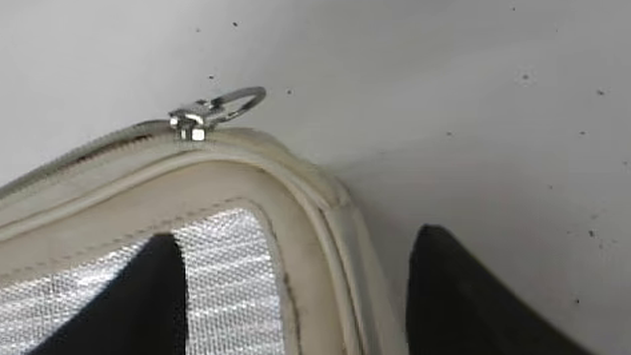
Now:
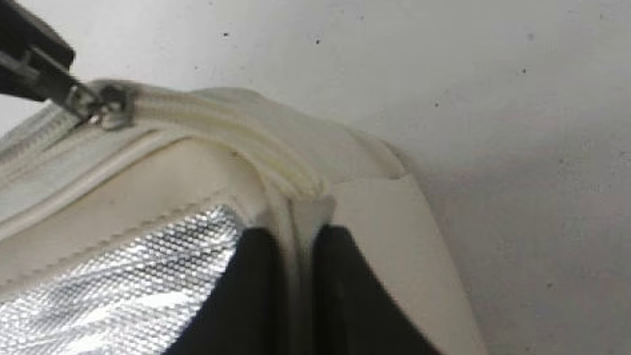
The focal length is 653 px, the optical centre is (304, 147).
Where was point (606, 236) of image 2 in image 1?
[500, 265]
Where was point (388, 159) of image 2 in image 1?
[337, 192]
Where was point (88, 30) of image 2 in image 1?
[87, 60]
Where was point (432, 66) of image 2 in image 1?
[378, 121]
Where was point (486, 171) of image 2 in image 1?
[413, 208]
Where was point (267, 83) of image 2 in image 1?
[242, 121]
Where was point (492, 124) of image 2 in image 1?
[421, 171]
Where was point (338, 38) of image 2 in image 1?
[304, 91]
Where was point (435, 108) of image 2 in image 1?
[378, 155]
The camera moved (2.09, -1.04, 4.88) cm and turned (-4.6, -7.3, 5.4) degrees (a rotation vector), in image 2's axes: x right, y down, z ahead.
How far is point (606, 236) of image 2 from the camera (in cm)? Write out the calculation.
Match in image 1: (500, 265)
Lens distortion: small
Corrected for the turn = (500, 265) rotated by (4.6, 7.3, -5.4) degrees = (601, 192)
Shift in y = 192 - 236 = -44 px
Pixels from centre = 192 - 147 = 45 px
Depth = (focal length * move down - pixels from centre * move ahead) / shift = (653 * (-1.04) - 45 * 4.88) / (-44) = (-679.12 - 219.6) / (-44) = -898.72 / (-44) = 20.4 cm
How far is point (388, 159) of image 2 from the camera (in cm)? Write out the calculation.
Match in image 1: (337, 192)
Lens distortion: small
Corrected for the turn = (337, 192) rotated by (4.6, 7.3, -5.4) degrees = (423, 132)
Shift in x = 423 - 388 = 35 px
Pixels from centre = 423 - 304 = 119 px
Depth = (focal length * move right - pixels from centre * move ahead) / shift = (653 * 2.09 - 119 * 4.88) / 35 = (1364.77 - 580.72) / 35 = 784.05 / 35 = 22.4 cm
